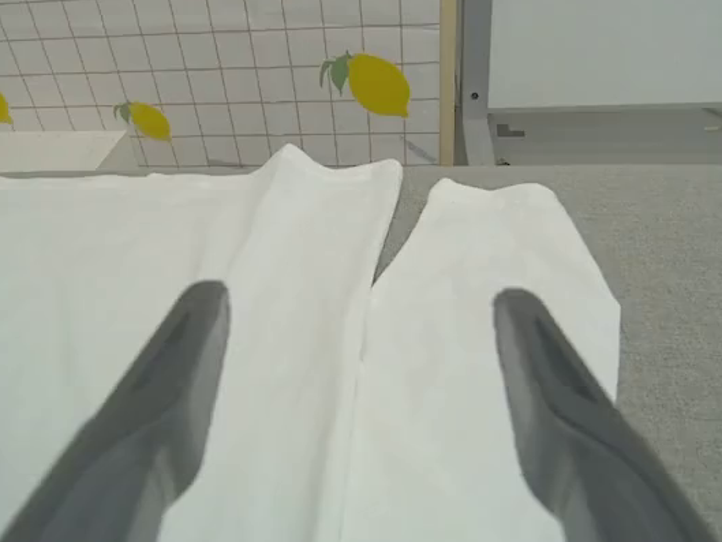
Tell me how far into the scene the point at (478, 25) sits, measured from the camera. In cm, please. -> ~97.4 cm.
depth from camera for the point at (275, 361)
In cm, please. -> ~27.8 cm.
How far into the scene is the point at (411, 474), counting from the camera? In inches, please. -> ~9.2 in.
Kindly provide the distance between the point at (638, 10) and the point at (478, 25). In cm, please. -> ~22.0 cm.
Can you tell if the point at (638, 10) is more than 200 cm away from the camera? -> No.
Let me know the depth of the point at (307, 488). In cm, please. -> ~23.2 cm.
